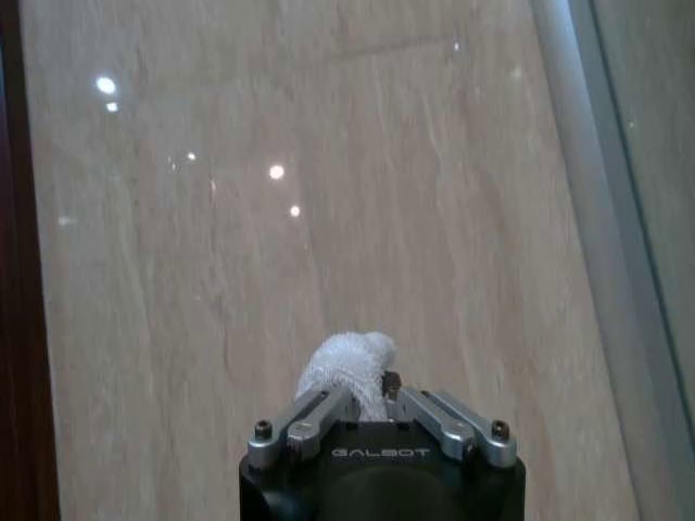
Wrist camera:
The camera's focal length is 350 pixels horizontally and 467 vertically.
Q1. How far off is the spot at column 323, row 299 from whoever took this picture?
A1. Somewhere near 32.4cm.

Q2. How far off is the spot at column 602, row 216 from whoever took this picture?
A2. Its depth is about 31.5cm.

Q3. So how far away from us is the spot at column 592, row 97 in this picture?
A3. That's 31.6cm.

